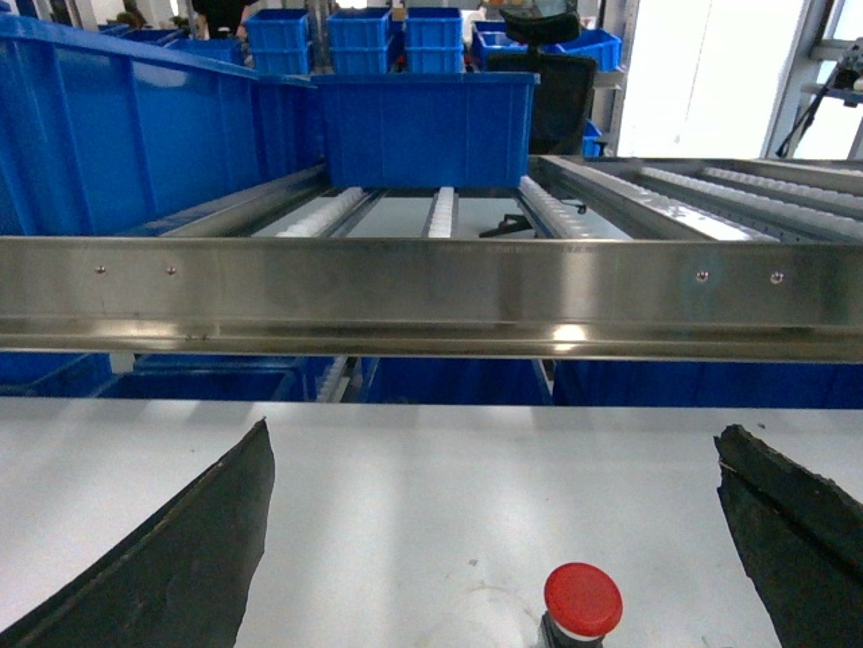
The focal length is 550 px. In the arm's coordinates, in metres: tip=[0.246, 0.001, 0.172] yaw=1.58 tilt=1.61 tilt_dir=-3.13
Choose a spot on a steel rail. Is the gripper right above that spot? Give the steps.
Steel rail: pixel (432, 289)
Going straight down, the gripper lands: below the picture
Offset right in the picture ~ -0.016 m
Offset up in the picture ~ 0.301 m
Picture right, in the arm's axes = (cos(yaw), sin(yaw)) = (cos(1.58), sin(1.58)) = (-0.009, 1.000)
Picture up, in the arm's axes = (-sin(yaw), cos(yaw)) = (-1.000, -0.009)
Move = offset right * picture right + offset up * picture up = -0.016 * (-0.009, 1.000) + 0.301 * (-1.000, -0.009) = (-0.301, -0.019) m
Goal = tip + move = (0.246, 0.001) + (-0.301, -0.019) = (-0.055, -0.018) m
Length of the move = sqrt((-0.301)**2 + (-0.019)**2) = 0.302 m
Lined up (within 0.02 m)? 0.302 >= 0.02, so no
